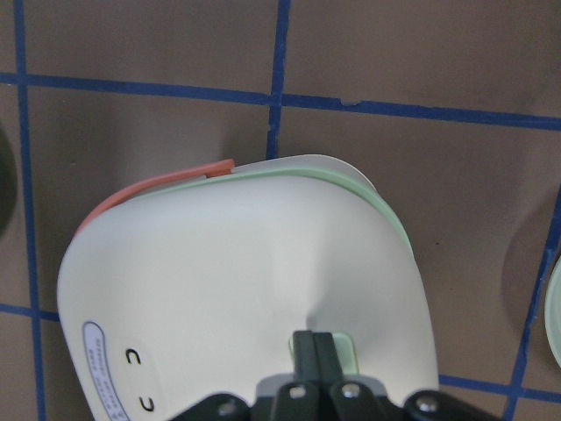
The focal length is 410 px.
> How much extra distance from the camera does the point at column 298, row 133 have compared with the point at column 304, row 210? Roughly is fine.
around 17 cm
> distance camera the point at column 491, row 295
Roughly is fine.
around 35 cm
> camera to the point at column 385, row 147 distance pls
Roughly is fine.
around 34 cm
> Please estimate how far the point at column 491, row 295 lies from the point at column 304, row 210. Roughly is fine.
around 25 cm
